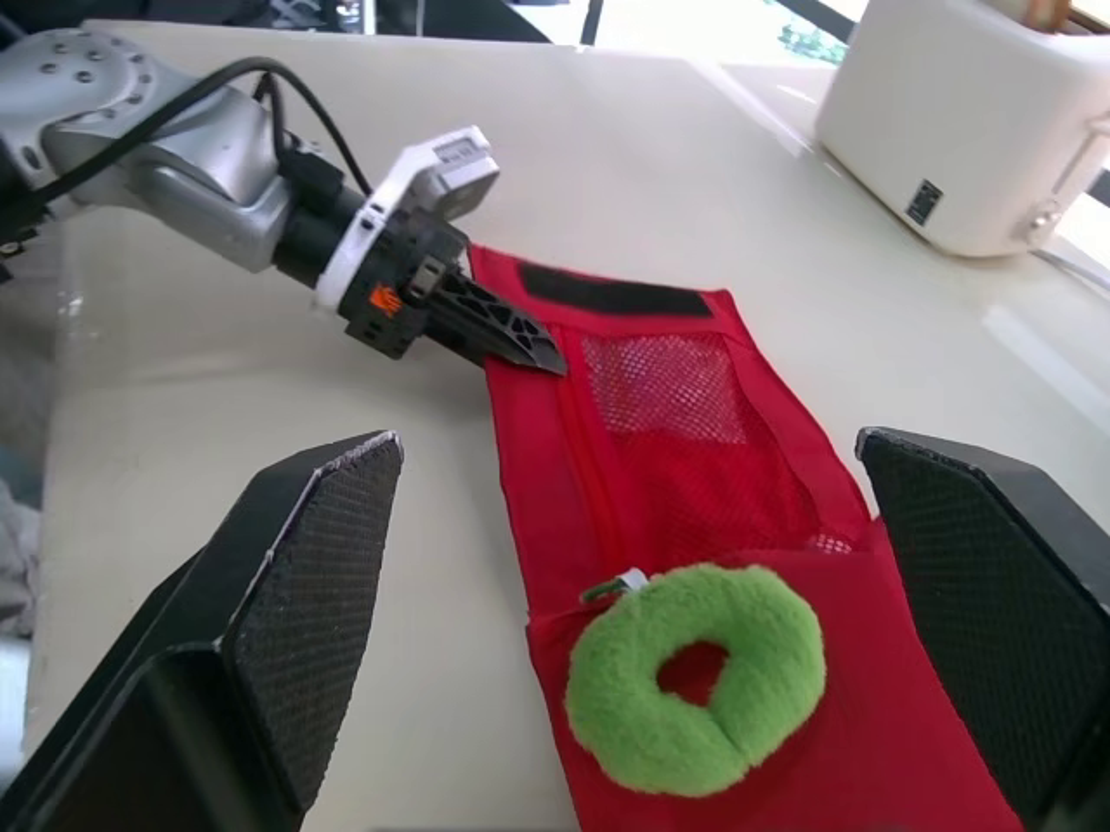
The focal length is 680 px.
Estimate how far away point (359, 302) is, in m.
0.298
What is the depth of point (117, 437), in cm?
29.3
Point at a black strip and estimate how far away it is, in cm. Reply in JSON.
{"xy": [548, 285], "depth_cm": 40.3}
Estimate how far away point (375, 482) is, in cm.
9.2
